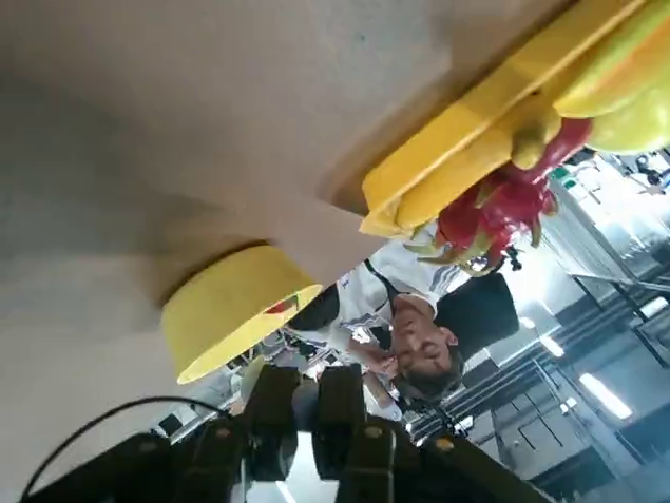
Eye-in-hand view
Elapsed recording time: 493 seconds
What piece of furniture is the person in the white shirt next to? A table
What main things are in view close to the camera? Yellow bowl, yellow container, fruit, black gripper
Looking from the camera, how much further away is the point at (541, 480) than the point at (323, 213)? 454.6 cm.
What's the depth to the yellow bowl located at (230, 316)? 23.9 cm.
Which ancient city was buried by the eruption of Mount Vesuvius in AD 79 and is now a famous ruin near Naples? The city was Pompeii.
In this picture, how far from the camera is the point at (291, 227)? 30.3 cm.
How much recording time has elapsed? The elapsed recording time is 493 seconds.
What's the z-distance of the point at (230, 439) from the camera? 9.7 cm.
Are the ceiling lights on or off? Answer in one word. On
